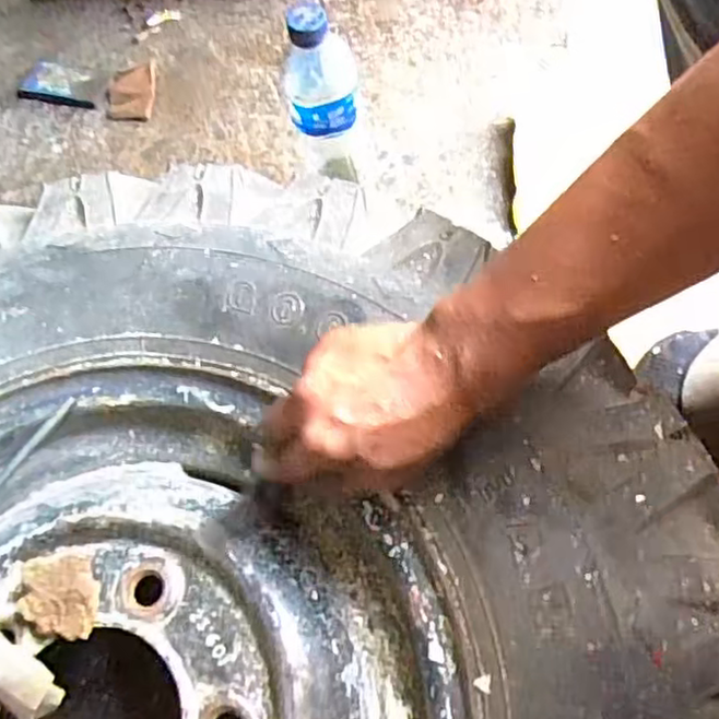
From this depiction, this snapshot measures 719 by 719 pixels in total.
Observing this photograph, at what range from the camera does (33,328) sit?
1.676 feet

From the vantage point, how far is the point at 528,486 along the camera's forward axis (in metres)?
0.42

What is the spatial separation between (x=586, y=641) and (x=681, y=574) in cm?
6.4

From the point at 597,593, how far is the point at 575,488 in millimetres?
56

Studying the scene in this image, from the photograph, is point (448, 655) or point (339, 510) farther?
point (339, 510)

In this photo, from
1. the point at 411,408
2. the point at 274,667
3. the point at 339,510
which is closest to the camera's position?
the point at 411,408

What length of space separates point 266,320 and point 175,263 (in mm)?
77

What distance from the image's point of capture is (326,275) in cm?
49.5

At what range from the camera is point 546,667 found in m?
0.38

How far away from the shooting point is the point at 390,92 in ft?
2.73

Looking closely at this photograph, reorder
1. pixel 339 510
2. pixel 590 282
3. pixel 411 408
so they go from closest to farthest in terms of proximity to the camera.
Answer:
pixel 590 282, pixel 411 408, pixel 339 510

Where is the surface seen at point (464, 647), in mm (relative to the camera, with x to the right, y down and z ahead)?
(57, 155, 412)

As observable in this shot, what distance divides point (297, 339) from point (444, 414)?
0.437ft

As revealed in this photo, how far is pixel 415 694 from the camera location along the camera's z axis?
442 millimetres

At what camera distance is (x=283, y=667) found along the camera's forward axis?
426 mm

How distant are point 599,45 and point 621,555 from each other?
644 millimetres

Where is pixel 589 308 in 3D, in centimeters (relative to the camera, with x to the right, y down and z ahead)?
(10.7, -2.4, 35.4)

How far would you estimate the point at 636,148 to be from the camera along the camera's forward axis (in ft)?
1.10

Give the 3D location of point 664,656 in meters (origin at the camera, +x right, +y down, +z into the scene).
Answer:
(0.150, 0.145, 0.375)

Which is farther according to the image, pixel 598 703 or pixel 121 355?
pixel 121 355

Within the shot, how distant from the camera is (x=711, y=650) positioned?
1.240ft

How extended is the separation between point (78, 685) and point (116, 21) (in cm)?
75.1

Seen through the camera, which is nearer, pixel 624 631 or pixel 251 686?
pixel 624 631
